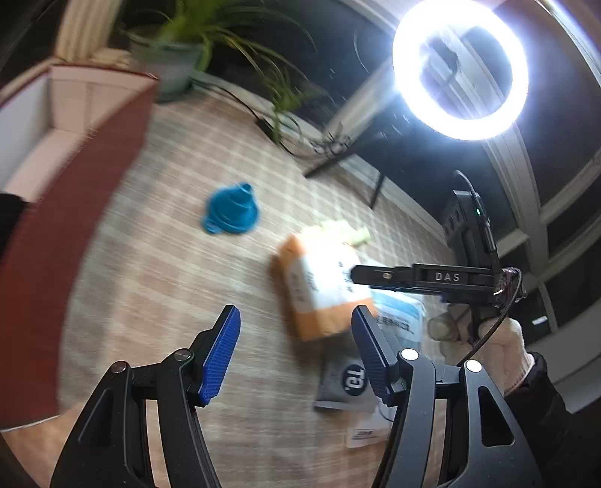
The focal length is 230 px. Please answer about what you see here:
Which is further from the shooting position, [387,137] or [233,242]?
[387,137]

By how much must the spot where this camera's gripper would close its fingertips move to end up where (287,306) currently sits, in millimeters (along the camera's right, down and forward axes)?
(-9, 24, 103)

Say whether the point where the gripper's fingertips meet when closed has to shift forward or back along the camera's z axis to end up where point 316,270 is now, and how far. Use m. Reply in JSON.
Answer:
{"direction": "forward", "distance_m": 0.089}

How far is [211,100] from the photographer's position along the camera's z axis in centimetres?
35.9

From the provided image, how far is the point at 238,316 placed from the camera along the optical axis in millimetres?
114

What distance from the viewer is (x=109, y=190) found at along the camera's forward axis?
0.530ft

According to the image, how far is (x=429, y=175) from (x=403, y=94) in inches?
13.86

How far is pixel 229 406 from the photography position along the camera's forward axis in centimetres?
15.1

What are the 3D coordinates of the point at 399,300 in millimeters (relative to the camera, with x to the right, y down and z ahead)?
(147, 72, 298)

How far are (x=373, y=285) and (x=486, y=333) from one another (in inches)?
5.06

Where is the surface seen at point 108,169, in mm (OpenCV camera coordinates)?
(-163, -69, 142)

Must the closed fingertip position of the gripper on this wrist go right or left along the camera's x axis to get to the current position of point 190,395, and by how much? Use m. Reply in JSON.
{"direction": "left", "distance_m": 0.034}

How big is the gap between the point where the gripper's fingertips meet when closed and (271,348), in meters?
0.09

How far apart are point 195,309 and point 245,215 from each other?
0.11m

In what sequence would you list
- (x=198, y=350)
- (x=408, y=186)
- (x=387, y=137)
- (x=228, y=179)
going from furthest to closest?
(x=408, y=186)
(x=387, y=137)
(x=228, y=179)
(x=198, y=350)

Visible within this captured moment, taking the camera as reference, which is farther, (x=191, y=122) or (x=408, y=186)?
(x=408, y=186)

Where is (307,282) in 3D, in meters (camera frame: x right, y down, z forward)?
(0.011, 0.032, 0.214)

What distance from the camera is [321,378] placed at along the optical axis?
0.683 feet

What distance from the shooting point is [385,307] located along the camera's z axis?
27.9 cm

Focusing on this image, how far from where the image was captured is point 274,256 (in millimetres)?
259

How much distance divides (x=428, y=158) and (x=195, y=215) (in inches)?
22.45

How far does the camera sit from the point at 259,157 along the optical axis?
340 mm

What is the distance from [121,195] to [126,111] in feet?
0.30

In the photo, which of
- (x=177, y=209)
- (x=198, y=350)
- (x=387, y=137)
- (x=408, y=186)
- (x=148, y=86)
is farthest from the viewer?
(x=408, y=186)

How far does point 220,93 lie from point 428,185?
59.3cm

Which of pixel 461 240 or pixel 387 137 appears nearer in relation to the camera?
pixel 461 240

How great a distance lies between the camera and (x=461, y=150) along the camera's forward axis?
0.46 m
